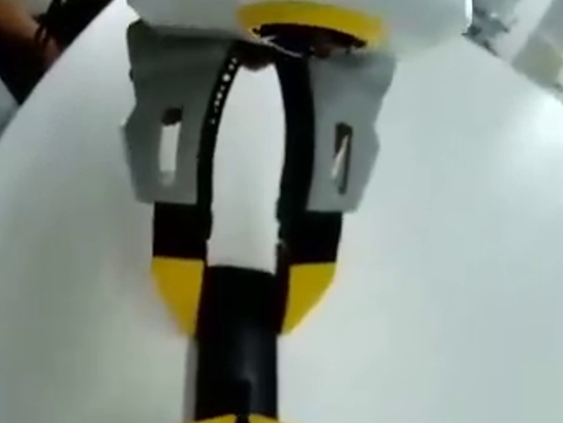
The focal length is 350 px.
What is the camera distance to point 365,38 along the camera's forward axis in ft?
0.19

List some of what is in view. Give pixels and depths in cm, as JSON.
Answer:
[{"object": "remote", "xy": [235, 359], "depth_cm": 14.8}]

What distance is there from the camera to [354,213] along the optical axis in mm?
233

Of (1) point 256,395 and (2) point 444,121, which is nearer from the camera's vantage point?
(1) point 256,395

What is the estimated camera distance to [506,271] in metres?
0.25

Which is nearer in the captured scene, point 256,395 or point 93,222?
point 256,395

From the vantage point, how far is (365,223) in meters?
0.23

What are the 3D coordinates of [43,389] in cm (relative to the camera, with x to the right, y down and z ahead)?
(-11.2, 8.4, 12.2)

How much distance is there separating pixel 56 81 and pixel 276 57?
223mm

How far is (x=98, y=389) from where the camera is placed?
0.13 m

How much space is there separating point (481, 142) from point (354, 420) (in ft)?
1.09

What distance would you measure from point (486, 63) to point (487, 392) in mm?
606

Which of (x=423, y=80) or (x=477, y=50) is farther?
(x=477, y=50)

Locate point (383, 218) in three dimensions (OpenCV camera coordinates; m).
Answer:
(0.072, 0.004, 0.239)

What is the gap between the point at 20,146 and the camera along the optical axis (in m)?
0.19

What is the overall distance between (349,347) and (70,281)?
15.6 cm

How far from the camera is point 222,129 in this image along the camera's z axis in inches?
9.65

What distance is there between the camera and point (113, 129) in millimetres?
220
